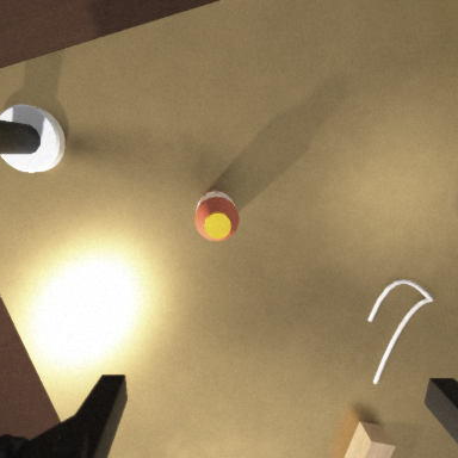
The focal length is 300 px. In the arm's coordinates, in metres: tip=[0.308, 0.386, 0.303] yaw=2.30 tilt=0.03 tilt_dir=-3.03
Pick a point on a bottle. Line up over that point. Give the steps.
Bottle: at (216, 216)
Going straight down, the gripper lands at: (226, 218)
Gap right in the picture ≈ -0.012 m
Gap up in the picture ≈ 0.003 m
Picture right, in the arm's axes = (cos(yaw), sin(yaw)) = (cos(2.30), sin(2.30)) = (-0.666, 0.746)
Picture up, in the arm's axes = (-sin(yaw), cos(yaw)) = (-0.746, -0.666)
Move = gap right × picture right + gap up × picture up = -0.012 × (-0.666, 0.746) + 0.003 × (-0.746, -0.666) = (0.006, -0.011) m
Target = tip + move = (0.308, 0.386) + (0.006, -0.011) = (0.314, 0.375) m
Distance to move = √(0.006² + (-0.011)²) = 0.013 m
Lined up before moving (within 0.02 m)? 0.013 < 0.02, so yes
